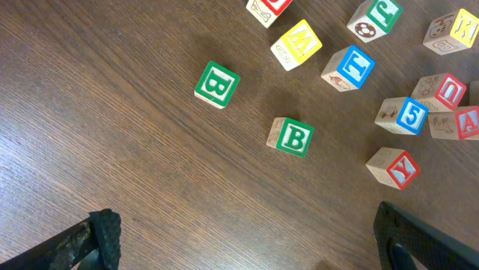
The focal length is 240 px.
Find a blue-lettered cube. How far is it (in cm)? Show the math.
Pixel: (349, 67)
Endpoints: (331, 57), (365, 80)
Size in pixels = √((365 - 331)² + (80 - 57)²) = 41 px
Actual size ≈ 4.0 cm
Depth = focal length × actual size / size in pixels = 240 × 4.0 / 41 = 23.4 cm
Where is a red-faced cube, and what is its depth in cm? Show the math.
Pixel: (393, 167)
Endpoints: (379, 181), (408, 153)
Size in pixels = √((408 - 379)² + (181 - 153)²) = 40 px
Actual size ≈ 4.2 cm
Depth = focal length × actual size / size in pixels = 240 × 4.2 / 40 = 25.2 cm
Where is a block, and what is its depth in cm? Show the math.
Pixel: (298, 44)
Endpoints: (279, 60), (313, 32)
Size in pixels = √((313 - 279)² + (60 - 32)²) = 44 px
Actual size ≈ 3.9 cm
Depth = focal length × actual size / size in pixels = 240 × 3.9 / 44 = 21.3 cm
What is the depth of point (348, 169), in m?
0.266
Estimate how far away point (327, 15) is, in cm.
25.1
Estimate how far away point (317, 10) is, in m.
0.248
